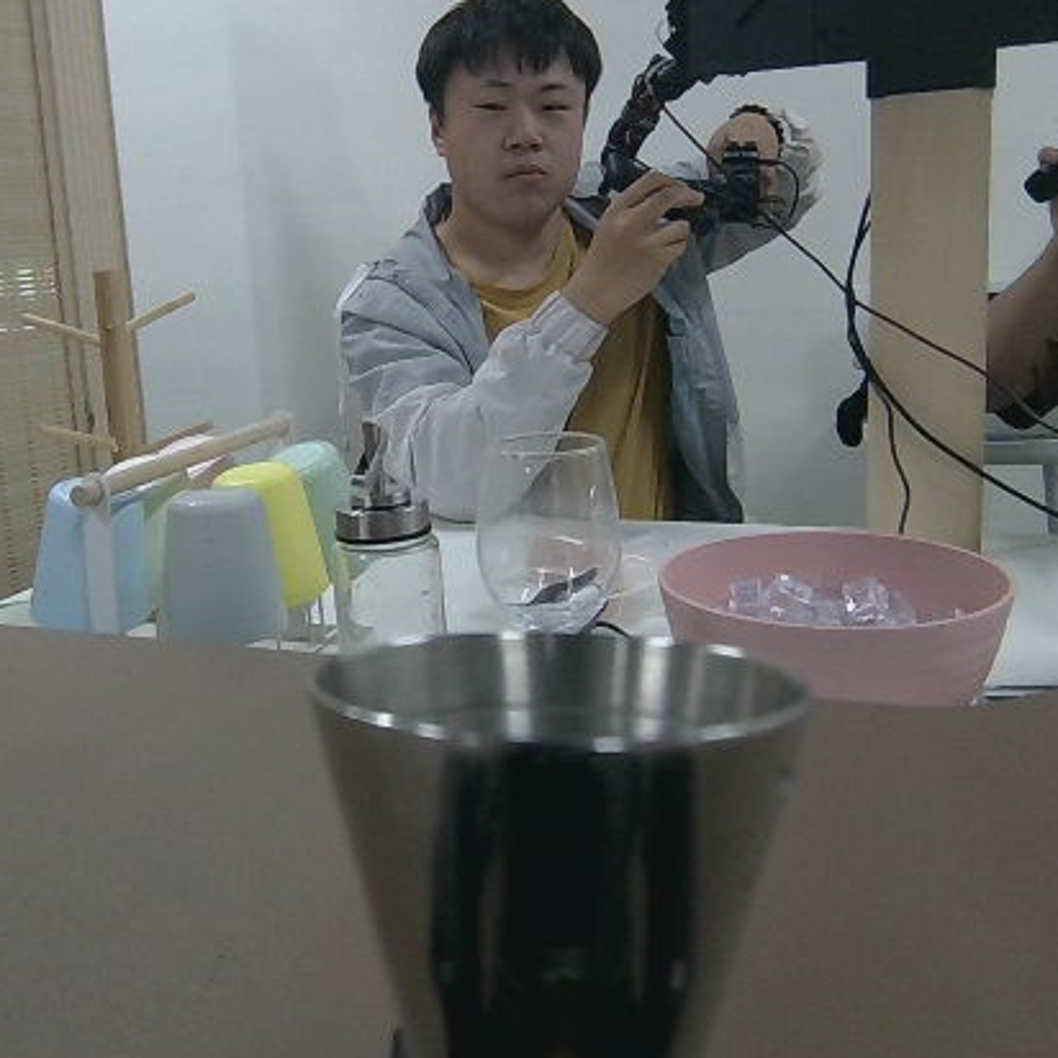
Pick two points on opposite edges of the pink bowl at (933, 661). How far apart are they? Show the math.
Real span ≈ 17.3 cm
Edges: (664, 602), (1002, 627)
Span in pixels = √((1002 - 664)² + (627 - 602)²) = 339 px
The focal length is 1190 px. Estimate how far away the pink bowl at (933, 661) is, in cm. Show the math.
Distance from the camera = focal length × real span / span in pixels = 1190 × 17.3 / 339 = 60.7 cm
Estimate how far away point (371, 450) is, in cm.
63.3
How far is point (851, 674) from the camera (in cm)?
61.1
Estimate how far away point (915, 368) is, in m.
1.02
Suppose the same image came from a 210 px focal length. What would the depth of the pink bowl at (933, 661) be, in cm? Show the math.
Distance from the camera = focal length × real span / span in pixels = 210 × 17.3 / 339 = 10.7 cm
